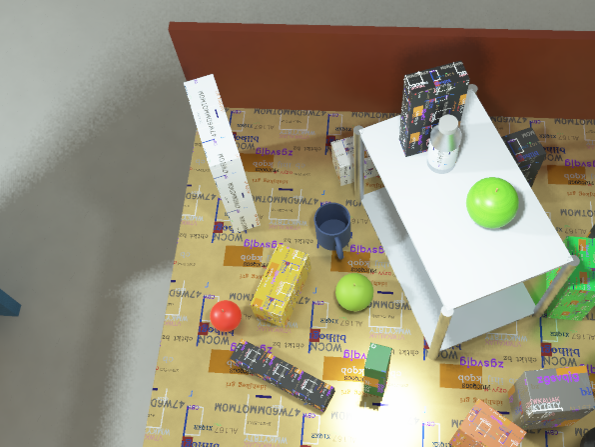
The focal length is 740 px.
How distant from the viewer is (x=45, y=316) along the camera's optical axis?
8.039 ft

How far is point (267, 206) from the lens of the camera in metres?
1.561

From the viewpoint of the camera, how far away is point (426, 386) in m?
1.373

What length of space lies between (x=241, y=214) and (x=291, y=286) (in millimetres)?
186

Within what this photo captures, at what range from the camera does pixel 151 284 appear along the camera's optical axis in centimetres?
246.8

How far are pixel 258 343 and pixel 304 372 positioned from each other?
0.122 m

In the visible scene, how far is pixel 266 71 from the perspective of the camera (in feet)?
5.049

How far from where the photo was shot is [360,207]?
5.060 ft

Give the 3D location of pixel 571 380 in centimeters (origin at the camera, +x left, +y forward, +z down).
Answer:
(-45.1, 120.0, 25.8)

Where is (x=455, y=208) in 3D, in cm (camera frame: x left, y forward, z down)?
(-26.6, 123.0, -2.5)

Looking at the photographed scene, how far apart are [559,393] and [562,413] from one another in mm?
35

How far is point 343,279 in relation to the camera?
1414 millimetres

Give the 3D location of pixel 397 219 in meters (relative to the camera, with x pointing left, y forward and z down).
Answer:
(-0.207, 1.514, -0.008)

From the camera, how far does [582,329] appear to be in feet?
4.576

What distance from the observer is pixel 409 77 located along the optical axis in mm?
1123

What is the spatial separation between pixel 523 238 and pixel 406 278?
1.029 ft

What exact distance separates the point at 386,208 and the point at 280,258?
10.28 inches

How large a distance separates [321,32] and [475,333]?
2.121 ft
